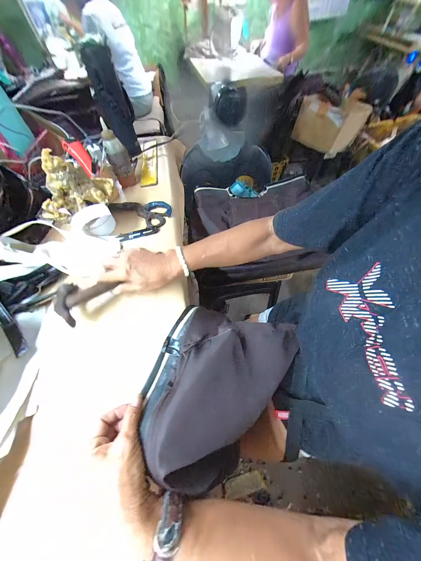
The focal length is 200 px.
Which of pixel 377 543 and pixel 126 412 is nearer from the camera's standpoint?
pixel 377 543

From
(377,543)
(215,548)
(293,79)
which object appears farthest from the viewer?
(293,79)

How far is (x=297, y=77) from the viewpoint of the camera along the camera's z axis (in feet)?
4.57

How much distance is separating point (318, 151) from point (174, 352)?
220.4cm

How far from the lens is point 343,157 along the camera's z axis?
1.58m

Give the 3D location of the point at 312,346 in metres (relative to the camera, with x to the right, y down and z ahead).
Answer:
(0.143, 0.092, 0.273)

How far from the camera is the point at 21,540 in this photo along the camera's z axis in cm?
22.6

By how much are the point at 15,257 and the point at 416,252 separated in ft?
1.93

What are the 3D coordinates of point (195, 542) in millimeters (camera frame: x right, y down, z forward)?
(-14, 235, 176)

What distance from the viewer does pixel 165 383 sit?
281 mm

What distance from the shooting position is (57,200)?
37.4 cm

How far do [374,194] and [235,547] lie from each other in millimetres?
356

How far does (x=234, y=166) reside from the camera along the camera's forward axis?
0.82m

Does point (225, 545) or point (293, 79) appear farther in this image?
point (293, 79)

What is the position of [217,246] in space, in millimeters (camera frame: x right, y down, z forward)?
(12, -58, 331)

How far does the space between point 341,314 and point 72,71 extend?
90.39 inches

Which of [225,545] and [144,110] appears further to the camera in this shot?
[144,110]

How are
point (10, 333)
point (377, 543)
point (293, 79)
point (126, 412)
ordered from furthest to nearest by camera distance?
point (293, 79) > point (10, 333) > point (126, 412) > point (377, 543)

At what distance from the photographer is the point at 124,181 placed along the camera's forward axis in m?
0.53

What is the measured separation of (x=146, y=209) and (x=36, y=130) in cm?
50.0

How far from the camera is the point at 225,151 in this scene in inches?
29.19

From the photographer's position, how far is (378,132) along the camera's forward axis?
1.93 m

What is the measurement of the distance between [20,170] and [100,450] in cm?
69.7
